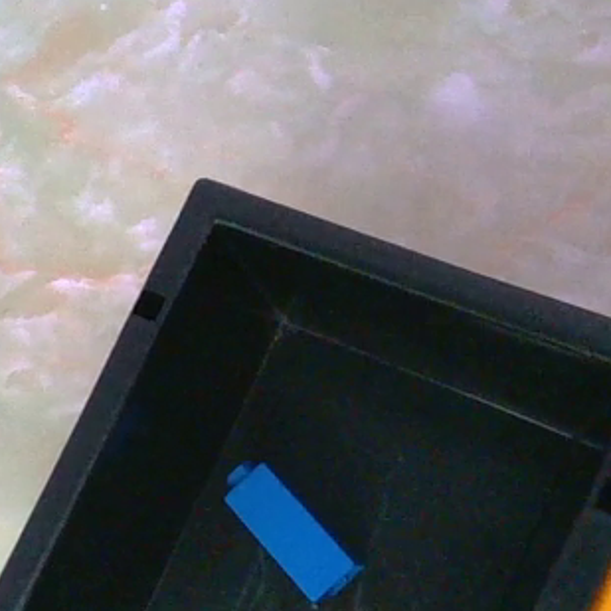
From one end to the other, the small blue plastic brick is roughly 4.4 cm.
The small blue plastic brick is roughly 1.5 cm across.
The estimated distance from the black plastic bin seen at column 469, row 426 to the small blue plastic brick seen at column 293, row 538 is 6.8 cm.
